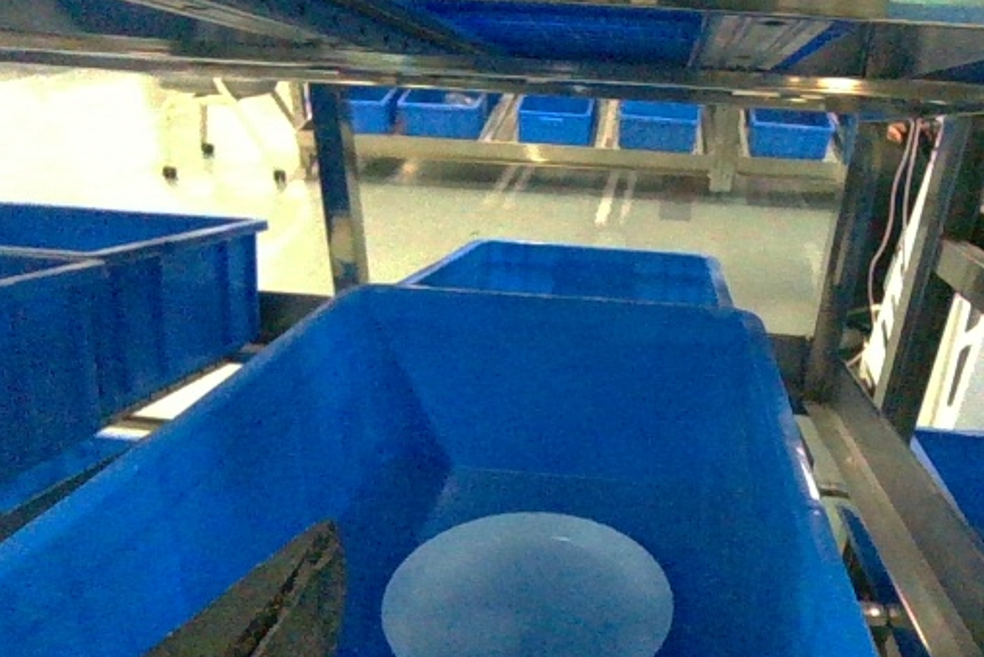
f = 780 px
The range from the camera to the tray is 52 cm.
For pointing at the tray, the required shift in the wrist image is down.
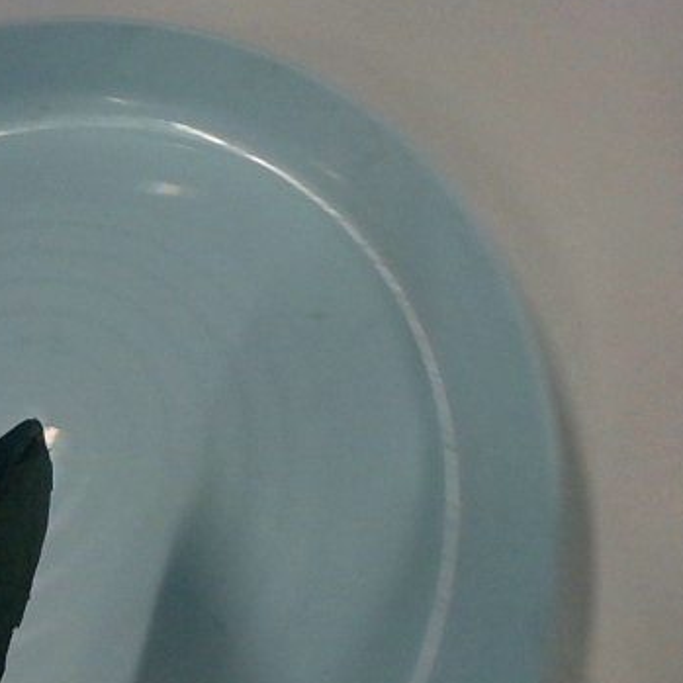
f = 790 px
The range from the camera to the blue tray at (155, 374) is 15 cm.
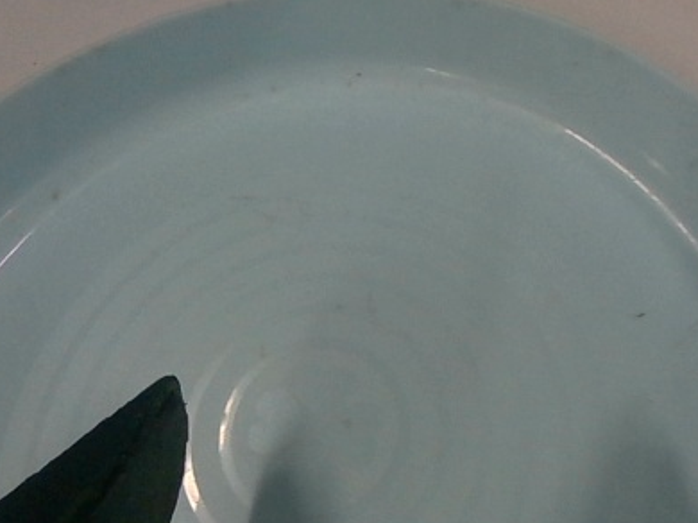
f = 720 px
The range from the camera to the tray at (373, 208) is 15 cm.
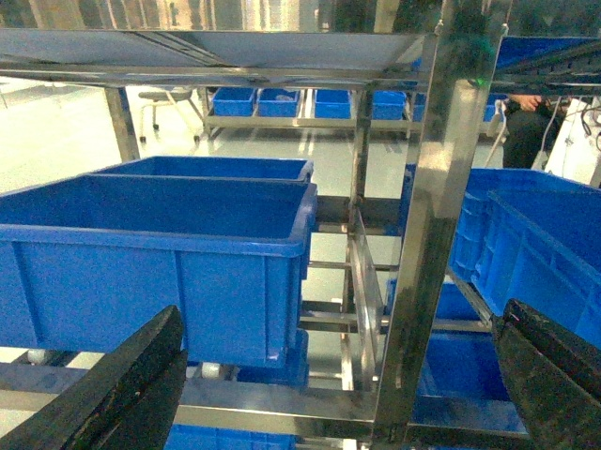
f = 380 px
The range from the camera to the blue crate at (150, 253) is 42 cm.
